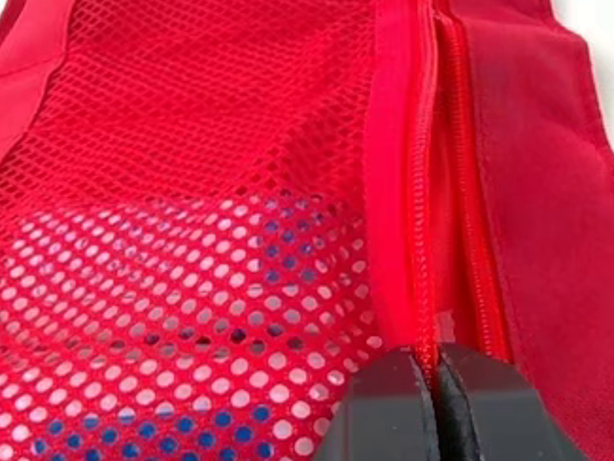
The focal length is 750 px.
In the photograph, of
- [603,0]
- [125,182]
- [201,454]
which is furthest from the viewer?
[603,0]

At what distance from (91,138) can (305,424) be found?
0.304 ft

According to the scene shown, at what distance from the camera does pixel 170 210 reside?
0.466 feet

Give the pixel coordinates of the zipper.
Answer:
[403, 131]

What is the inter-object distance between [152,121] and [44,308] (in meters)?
0.05

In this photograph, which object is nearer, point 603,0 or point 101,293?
point 101,293

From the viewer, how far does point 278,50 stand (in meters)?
0.18

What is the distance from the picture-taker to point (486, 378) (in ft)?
0.27

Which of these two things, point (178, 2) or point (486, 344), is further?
point (178, 2)

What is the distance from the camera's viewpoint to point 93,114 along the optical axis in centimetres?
17.5

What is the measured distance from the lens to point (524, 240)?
14.2cm

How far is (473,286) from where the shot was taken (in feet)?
0.43

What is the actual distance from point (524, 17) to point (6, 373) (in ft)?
0.51

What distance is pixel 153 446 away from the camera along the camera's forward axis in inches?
4.29

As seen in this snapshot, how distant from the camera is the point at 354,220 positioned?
5.11 inches

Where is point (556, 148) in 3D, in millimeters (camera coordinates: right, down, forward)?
(55, -18, 162)

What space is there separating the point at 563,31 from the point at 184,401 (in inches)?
5.68

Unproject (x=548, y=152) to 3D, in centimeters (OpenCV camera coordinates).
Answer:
(5.2, -1.7, 16.1)
